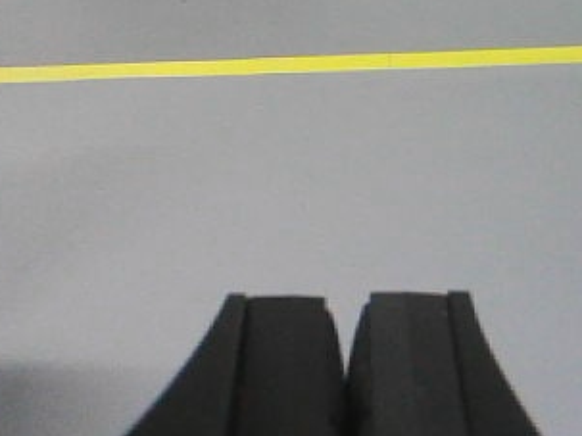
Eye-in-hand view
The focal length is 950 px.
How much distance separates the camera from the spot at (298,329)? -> 167 millimetres.
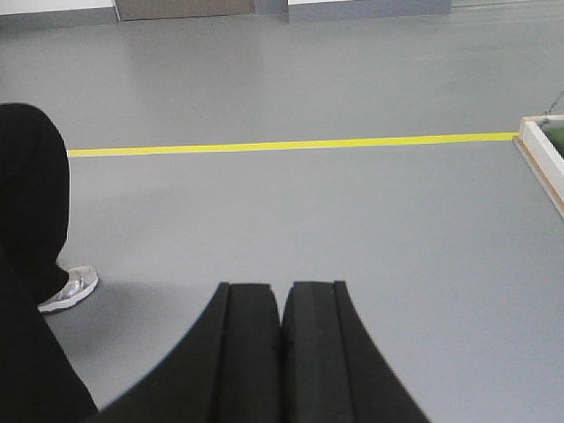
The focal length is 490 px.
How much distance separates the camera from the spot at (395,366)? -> 1069 millimetres.
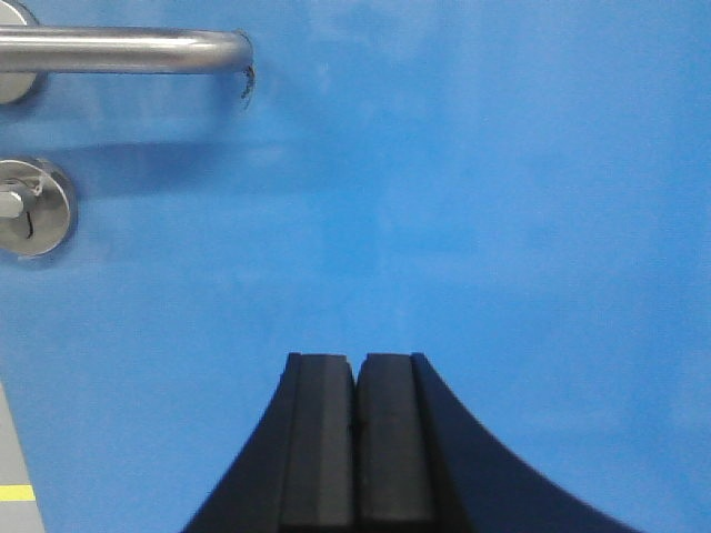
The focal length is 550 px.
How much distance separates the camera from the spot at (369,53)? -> 322 millimetres.
